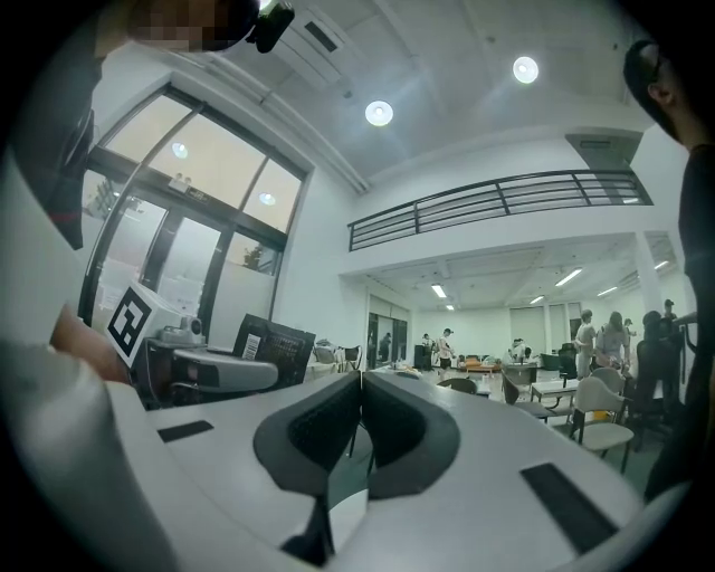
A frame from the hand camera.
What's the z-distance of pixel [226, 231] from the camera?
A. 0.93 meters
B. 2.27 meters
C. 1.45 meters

B

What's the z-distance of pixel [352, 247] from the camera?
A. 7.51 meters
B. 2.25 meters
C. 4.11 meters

C

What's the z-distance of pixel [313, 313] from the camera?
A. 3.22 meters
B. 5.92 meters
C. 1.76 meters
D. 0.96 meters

A

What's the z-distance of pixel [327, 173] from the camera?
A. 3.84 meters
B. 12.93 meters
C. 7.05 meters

A

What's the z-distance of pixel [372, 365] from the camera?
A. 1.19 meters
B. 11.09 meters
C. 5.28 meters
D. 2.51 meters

C

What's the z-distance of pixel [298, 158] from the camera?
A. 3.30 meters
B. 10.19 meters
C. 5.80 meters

A

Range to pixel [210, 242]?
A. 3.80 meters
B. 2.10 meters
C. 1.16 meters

B

